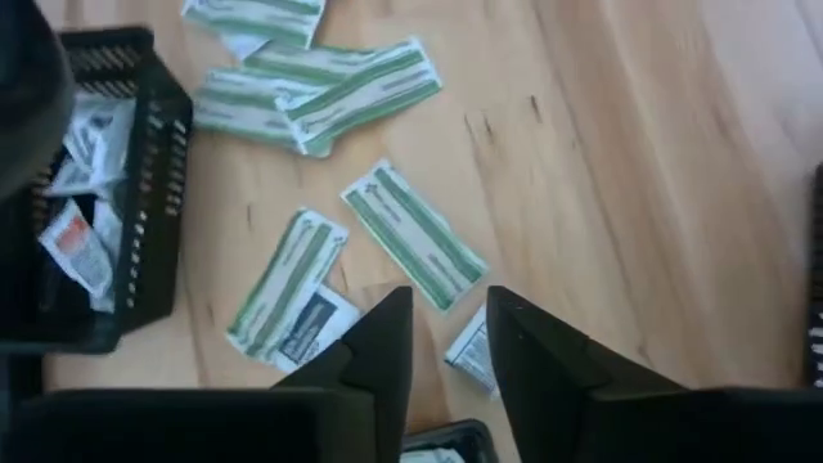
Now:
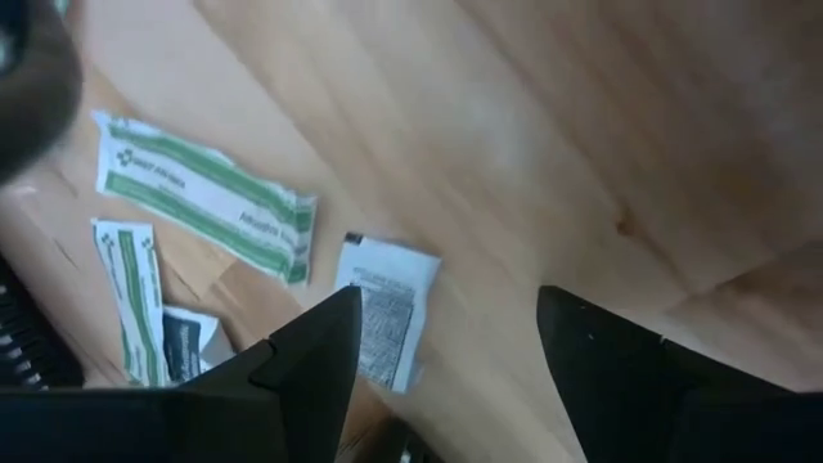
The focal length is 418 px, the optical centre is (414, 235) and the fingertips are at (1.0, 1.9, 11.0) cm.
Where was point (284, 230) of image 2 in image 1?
[455, 275]
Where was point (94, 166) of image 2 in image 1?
[347, 183]
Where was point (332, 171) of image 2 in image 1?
[505, 258]
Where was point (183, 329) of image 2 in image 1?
[317, 306]
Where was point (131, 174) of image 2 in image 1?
[366, 198]
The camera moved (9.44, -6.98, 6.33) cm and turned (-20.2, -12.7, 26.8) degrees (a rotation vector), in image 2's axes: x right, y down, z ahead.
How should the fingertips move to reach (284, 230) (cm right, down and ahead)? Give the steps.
Same point in image 1: (455, 275)
Lens distortion: small
With the camera's turn undone = (455, 275) rotated by (20.2, 12.7, -26.8) degrees = (532, 80)
Parallax in x = 532 − 284 = 248 px
Pixels from centre = 532 − 414 = 118 px
Depth = (focal length × move right − pixels from centre × move ahead) / parallax = (418 × 9.44 − 118 × 6.33) / 248 = (3945.92 − 746.94) / 248 = 3198.98 / 248 = 12.9 cm
Right of the camera = (x − centre x) × depth / focal length = (284 − 414) × 12.9 / 418 = -4.0 cm
Down from the camera = (y − centre y) × depth / focal length = (230 − 235) × 12.9 / 418 = -0.2 cm
From the fingertips = (right, down, depth) − fingertips = (-4.0, -0.2, 12.9) − (1.0, 1.9, 11.0) = (-5.0, -2.1, 1.9) cm
Would the fingertips close on that exact spot? no
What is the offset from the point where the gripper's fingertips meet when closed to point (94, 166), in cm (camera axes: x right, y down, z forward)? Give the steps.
Same point in image 1: (347, 183)
Lens distortion: small
With the camera's turn undone = (347, 183) rotated by (20.2, 12.7, -26.8) degrees = (382, 46)
Parallax in x = 382 − 94 = 288 px
Pixels from centre = 382 − 414 = -32 px
Depth = (focal length × move right − pixels from centre × move ahead) / parallax = (418 × 9.44 − (-32) × 6.33) / 288 = (3945.92 − (-202.56)) / 288 = 4148.48 / 288 = 14.4 cm
Right of the camera ≈ -11.2 cm
Down from the camera ≈ -2.4 cm
From the fingertips = (right, down, depth) − fingertips = (-11.2, -2.4, 14.4) − (1.0, 1.9, 11.0) = (-12.2, -4.3, 3.4) cm
Would the fingertips close on that exact spot? no
